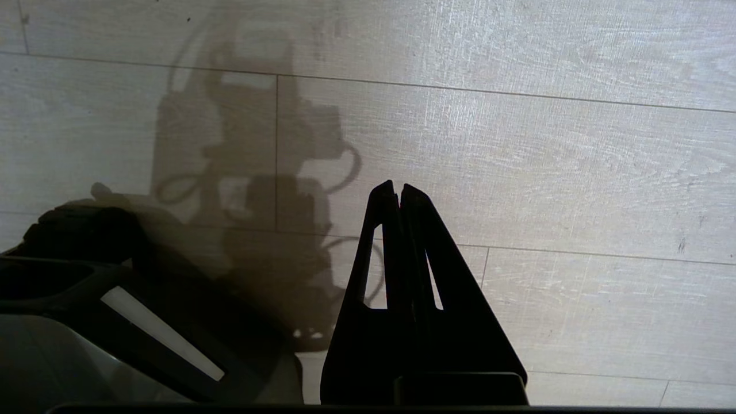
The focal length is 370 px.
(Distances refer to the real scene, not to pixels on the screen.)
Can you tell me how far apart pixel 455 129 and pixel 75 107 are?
46.5 cm

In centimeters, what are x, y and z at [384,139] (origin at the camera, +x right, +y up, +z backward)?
(1.7, 8.3, -45.8)

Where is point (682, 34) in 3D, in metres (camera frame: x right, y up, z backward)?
(0.356, 0.196, -0.422)

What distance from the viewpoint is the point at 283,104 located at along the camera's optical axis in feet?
1.467

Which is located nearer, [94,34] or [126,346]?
[126,346]

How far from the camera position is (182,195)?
1.581 ft

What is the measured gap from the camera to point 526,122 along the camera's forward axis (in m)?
0.451

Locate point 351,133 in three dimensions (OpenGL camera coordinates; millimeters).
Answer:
(-24, 90, -457)

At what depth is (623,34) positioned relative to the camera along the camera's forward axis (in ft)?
1.383

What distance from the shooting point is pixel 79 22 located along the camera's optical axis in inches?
16.58

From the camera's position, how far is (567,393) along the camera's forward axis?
57.5cm

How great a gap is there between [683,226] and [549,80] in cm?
28.0

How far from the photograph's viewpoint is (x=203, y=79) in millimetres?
439

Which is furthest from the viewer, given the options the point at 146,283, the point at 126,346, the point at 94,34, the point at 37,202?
the point at 37,202

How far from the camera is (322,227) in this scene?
19.41 inches

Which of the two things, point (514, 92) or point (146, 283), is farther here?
point (514, 92)

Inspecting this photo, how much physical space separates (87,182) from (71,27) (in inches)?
7.23

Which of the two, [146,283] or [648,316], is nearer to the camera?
[146,283]

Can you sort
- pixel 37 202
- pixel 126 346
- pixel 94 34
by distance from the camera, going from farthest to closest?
1. pixel 37 202
2. pixel 94 34
3. pixel 126 346

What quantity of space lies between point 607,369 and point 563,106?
1.343 feet

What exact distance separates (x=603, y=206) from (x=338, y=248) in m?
0.352

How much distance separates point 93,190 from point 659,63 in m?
0.716

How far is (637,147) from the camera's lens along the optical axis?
460mm
